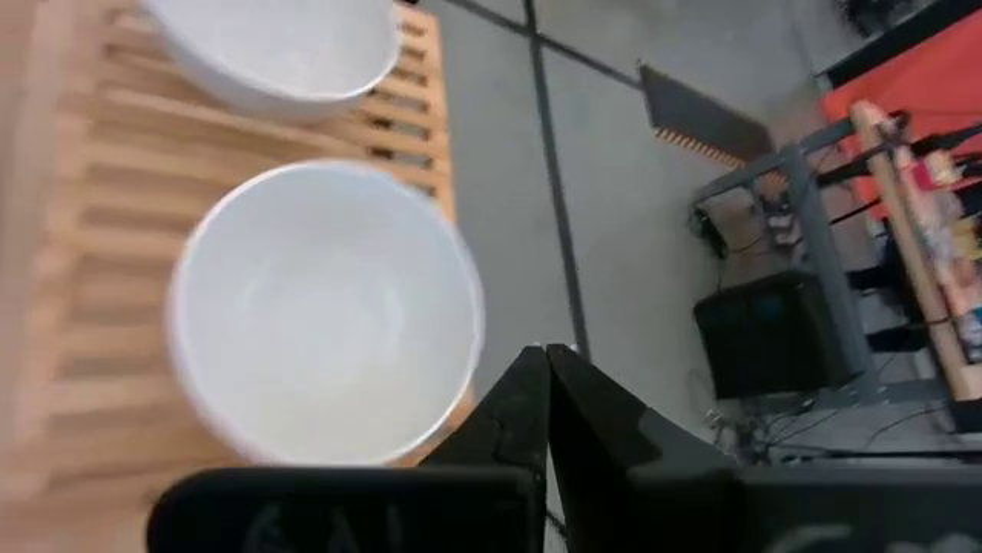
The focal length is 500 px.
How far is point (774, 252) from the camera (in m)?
2.483
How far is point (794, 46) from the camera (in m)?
4.405
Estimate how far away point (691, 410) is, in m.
2.123
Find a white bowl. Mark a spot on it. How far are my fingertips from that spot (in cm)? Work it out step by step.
Where the fingertips would meet: pixel (542, 364), depth ≈ 10.9 cm
White bowl: pixel (326, 301), depth ≈ 28.3 cm
Forward = object depth − fingertip depth = 28.3 − 10.9 = 17.4 cm
Right of the fingertips ≈ -10.6 cm
Down from the fingertips ≈ -0.6 cm
Total distance = √(forward² + right² + down²) = √(17.4² + (-10.6)² + (-0.6)²) = 20.4 cm
